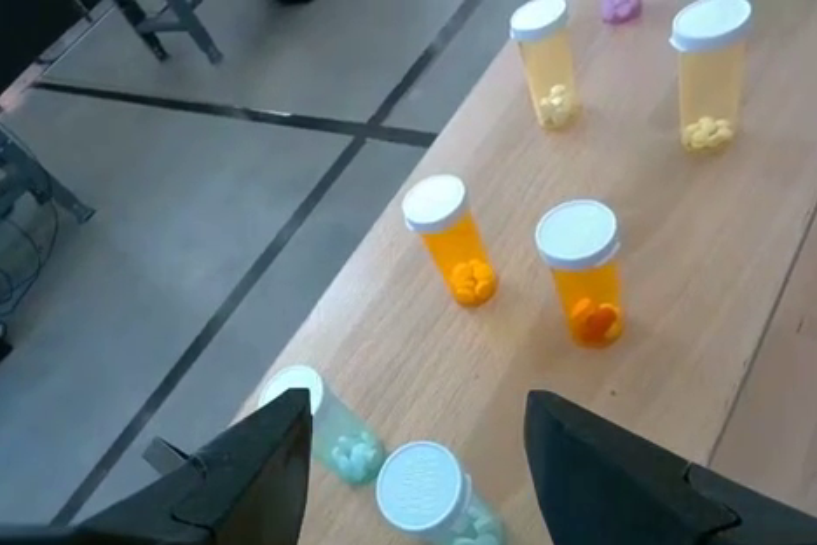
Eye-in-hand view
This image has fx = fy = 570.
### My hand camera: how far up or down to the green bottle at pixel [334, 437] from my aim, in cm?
down by 5.8 centimetres

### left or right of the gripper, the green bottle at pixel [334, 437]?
left

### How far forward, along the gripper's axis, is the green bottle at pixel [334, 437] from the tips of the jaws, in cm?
8.6 centimetres

